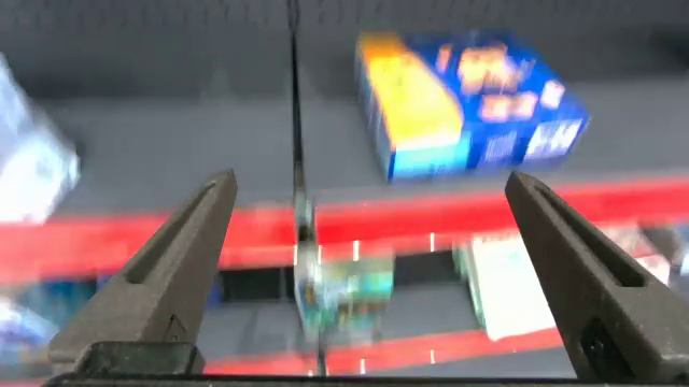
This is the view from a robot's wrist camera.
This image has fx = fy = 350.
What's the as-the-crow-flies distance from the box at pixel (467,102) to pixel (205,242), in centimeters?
Approximately 24.3 cm.
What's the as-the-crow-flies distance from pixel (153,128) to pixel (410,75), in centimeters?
Approximately 23.4 cm.
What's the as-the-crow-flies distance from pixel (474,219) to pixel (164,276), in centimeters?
Approximately 26.2 cm.
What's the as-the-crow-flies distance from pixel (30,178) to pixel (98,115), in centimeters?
Approximately 10.4 cm.
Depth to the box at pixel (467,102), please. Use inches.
10.9 in.
